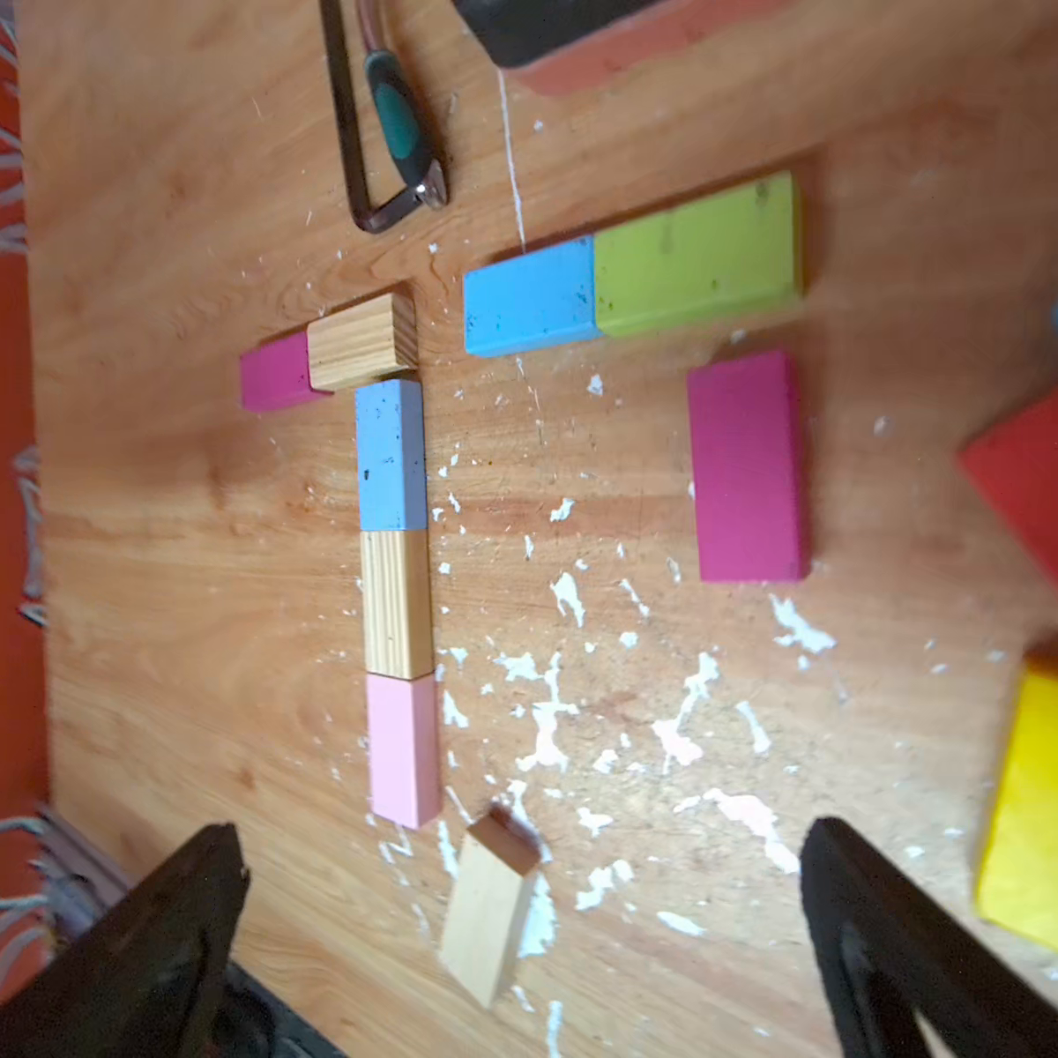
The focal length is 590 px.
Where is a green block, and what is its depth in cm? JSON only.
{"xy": [698, 262], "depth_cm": 17.7}
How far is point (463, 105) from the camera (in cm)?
24.7
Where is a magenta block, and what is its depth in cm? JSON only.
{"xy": [746, 438], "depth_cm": 17.0}
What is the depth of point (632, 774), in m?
0.21
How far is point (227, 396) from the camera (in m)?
0.36
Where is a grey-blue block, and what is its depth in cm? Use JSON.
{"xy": [528, 295], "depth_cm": 21.4}
